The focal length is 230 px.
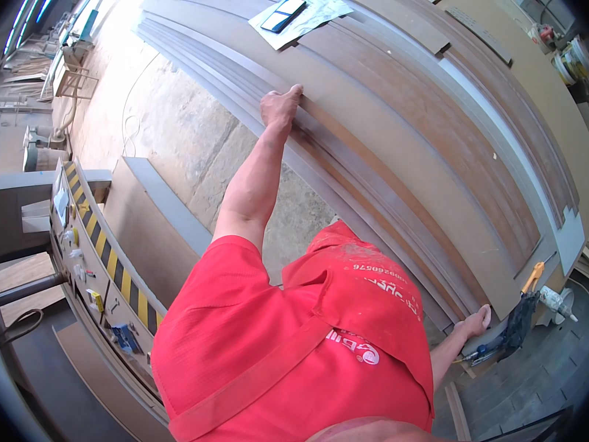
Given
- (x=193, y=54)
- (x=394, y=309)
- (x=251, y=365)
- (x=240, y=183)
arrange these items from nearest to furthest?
(x=251, y=365) < (x=394, y=309) < (x=240, y=183) < (x=193, y=54)

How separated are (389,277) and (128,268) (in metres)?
1.22

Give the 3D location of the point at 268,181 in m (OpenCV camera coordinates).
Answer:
(-0.050, -0.075, 0.430)

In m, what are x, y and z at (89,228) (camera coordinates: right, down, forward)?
(-1.184, 0.054, 0.909)

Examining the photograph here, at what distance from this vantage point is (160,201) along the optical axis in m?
1.55

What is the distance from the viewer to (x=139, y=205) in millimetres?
1539

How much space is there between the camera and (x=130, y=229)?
1649 mm

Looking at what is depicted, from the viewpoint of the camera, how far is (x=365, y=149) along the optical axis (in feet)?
1.58

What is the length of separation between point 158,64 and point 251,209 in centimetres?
277.6

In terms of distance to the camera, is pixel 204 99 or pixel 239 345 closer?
pixel 239 345

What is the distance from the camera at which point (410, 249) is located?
532 millimetres

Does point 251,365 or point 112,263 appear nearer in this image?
point 251,365

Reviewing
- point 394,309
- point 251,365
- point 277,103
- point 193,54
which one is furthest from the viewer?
point 193,54

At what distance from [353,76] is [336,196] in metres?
0.33

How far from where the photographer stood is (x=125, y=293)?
84.0 centimetres

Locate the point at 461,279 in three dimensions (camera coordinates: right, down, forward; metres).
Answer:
(0.472, 0.168, 0.499)

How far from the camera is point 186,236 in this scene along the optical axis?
146.2cm

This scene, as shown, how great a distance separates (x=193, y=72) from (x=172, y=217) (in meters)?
1.15

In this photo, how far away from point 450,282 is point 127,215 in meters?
2.21

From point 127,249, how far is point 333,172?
2085 mm

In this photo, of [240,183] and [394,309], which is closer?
[394,309]

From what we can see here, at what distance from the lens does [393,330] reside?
25.0 centimetres

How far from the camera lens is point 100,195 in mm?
1656
